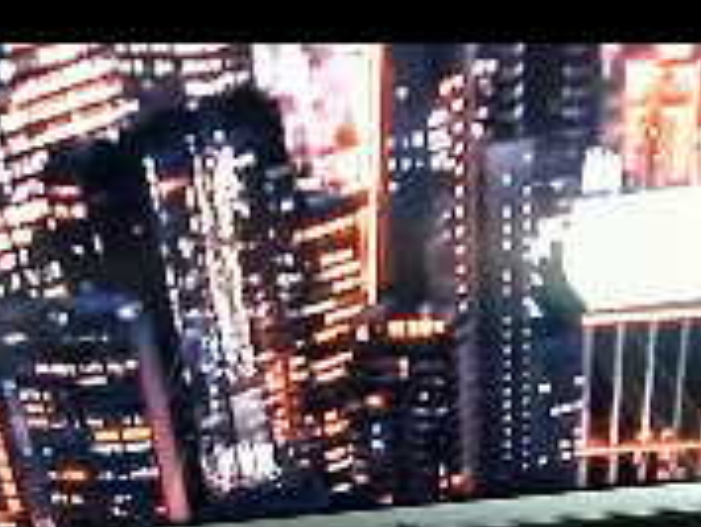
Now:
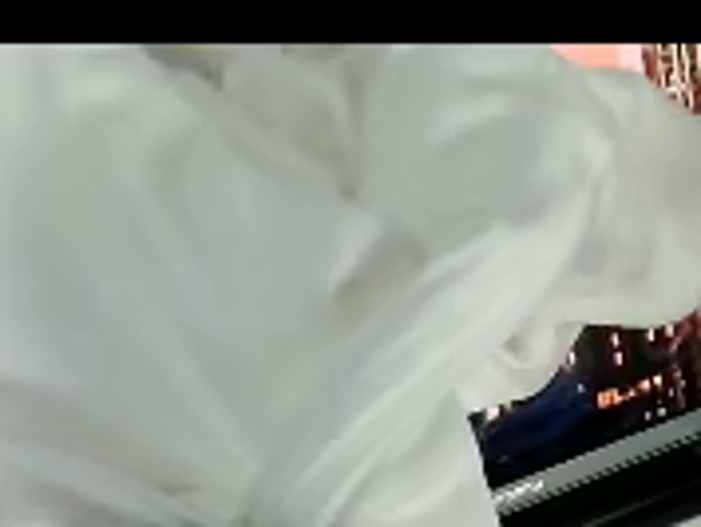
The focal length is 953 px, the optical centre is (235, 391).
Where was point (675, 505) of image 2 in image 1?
out of view
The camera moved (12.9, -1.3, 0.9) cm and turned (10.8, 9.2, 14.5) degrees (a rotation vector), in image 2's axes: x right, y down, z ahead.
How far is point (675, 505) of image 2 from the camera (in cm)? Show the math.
Same point in image 1: out of view, so can't triangulate
Estimated depth ≈ 37.7 cm
